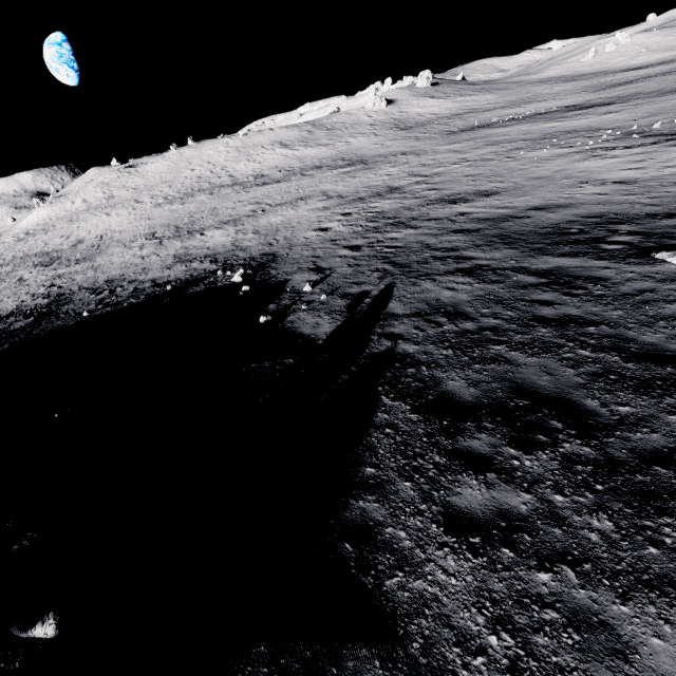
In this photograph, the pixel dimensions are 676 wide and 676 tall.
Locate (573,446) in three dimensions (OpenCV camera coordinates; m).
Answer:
(3.41, 1.57, 4.90)

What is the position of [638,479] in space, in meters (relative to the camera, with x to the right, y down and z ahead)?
(3.84, 1.80, 4.32)

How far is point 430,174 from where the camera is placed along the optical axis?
2717cm

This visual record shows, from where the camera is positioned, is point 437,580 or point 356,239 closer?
point 437,580

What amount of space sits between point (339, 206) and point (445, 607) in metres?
25.5

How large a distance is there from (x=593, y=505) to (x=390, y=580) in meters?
2.64

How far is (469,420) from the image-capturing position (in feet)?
18.6

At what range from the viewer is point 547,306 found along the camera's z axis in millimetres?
8625

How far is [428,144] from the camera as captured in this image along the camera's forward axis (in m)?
39.5

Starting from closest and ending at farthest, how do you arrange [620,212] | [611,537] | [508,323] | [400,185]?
1. [611,537]
2. [508,323]
3. [620,212]
4. [400,185]

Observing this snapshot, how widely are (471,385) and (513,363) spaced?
1117 millimetres

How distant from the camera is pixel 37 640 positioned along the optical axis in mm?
3342

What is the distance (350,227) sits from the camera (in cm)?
2023

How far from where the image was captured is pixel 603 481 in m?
4.37

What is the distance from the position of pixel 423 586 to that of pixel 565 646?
1.29 meters

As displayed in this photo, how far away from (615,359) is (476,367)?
2479 millimetres

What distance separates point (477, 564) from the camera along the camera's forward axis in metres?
3.76

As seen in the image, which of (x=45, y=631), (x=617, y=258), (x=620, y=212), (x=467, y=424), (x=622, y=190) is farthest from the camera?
(x=622, y=190)

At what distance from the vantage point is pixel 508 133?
34.5 m

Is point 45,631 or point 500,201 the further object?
point 500,201

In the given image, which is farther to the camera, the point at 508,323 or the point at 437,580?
the point at 508,323

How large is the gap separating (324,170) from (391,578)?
4194cm

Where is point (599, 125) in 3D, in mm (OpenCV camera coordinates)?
(22285, -18143, 28812)
